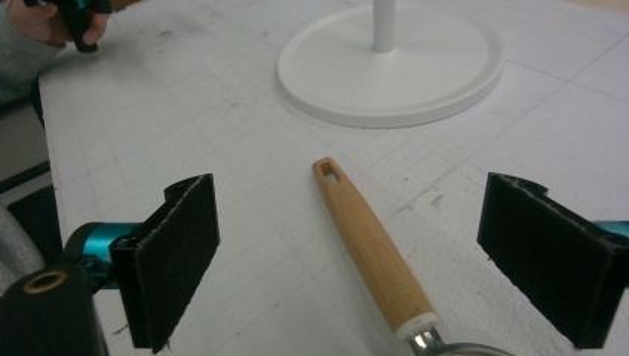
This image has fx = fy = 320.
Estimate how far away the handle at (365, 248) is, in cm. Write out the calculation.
Actual size: about 2.1 cm
Edge pixels: (352, 257), (388, 236)
Size in the image = sqrt((388 - 352)^2 + (257 - 236)^2) = 42 px
Depth = focal length * actual size / size in the image = 320 * 2.1 / 42 = 16.0 cm
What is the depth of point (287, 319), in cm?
16.2
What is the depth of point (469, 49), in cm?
27.9
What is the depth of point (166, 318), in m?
0.068
